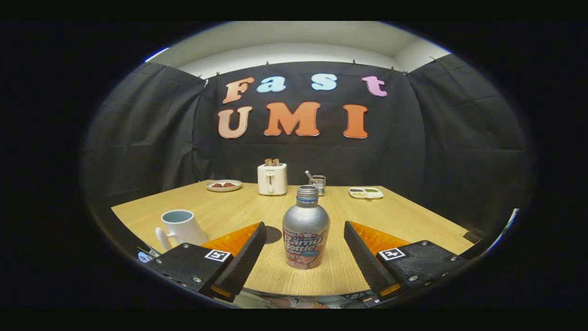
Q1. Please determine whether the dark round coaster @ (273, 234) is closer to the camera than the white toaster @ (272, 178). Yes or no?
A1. Yes.

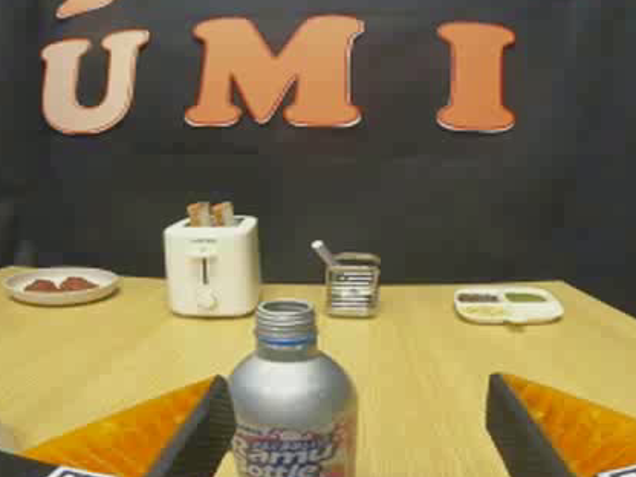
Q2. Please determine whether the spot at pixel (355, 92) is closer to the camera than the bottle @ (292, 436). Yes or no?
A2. No.

